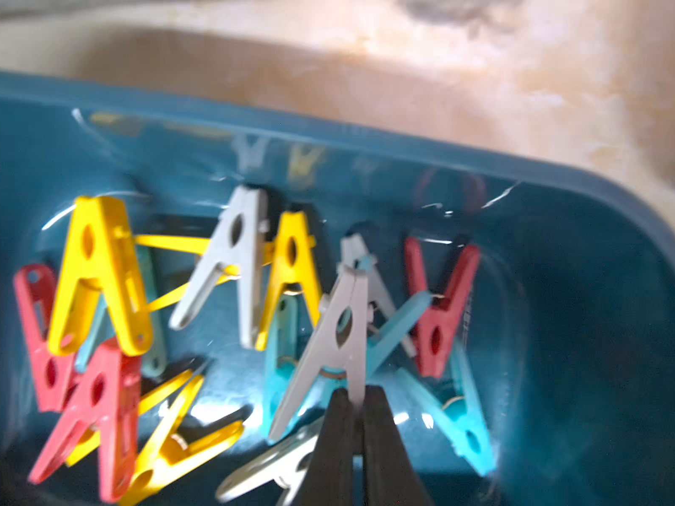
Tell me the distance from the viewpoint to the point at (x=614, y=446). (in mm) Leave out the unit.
88
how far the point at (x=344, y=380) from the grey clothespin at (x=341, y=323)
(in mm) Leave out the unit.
22
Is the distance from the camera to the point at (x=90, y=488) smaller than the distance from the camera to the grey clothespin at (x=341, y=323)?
no
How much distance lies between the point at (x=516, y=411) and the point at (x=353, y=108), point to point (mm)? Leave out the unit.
152
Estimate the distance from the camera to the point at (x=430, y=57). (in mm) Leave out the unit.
130
